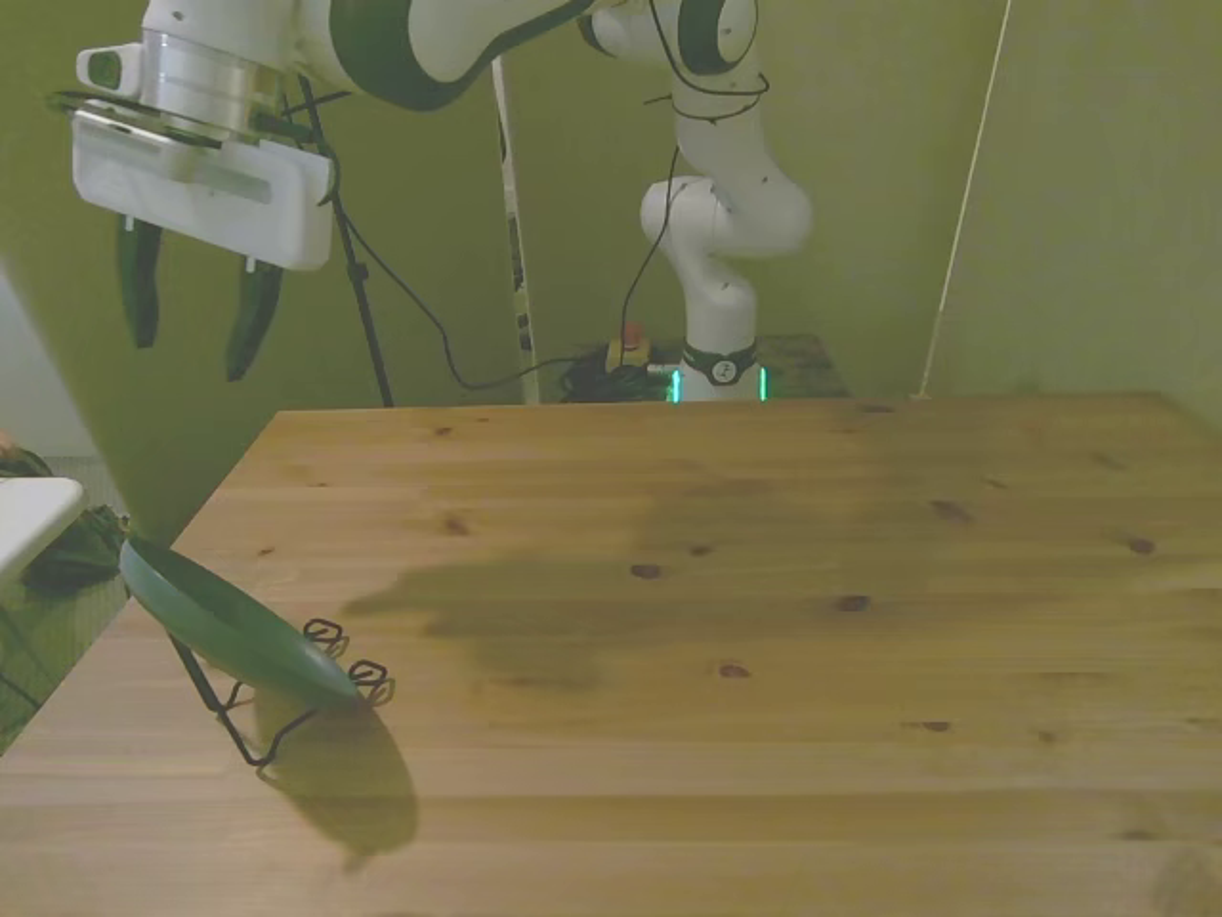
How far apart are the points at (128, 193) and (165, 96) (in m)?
0.092
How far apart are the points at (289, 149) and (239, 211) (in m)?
0.058
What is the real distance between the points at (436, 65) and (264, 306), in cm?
21.5
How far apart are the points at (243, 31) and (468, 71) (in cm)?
14.4
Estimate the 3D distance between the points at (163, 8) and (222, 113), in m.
0.065
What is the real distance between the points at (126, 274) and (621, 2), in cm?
54.8
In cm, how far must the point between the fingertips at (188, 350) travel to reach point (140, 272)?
6.5
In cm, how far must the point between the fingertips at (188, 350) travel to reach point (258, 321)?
6.8
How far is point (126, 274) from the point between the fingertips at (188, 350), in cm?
6.9
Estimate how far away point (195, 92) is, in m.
0.479
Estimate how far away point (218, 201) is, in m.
0.517
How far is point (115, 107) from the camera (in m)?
0.509
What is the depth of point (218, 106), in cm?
48.7
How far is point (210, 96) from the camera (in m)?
0.483
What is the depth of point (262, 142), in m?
0.500
